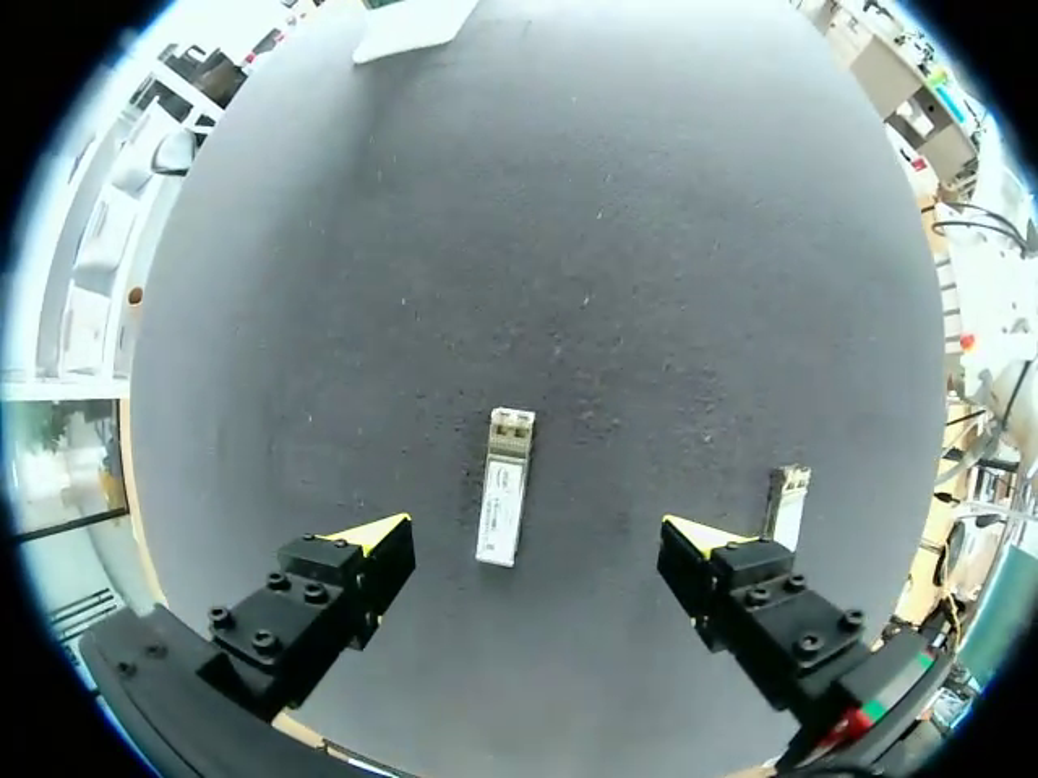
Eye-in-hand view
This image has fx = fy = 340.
- is the silver rectangular metal optical module @ column 506, row 487 thinner than 3 cm across
Return JSON.
- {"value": true}
- Can you tell how far the silver rectangular metal optical module @ column 506, row 487 is from the camera (centimeters)? A rough figure will do. Return JSON.
- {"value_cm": 11}
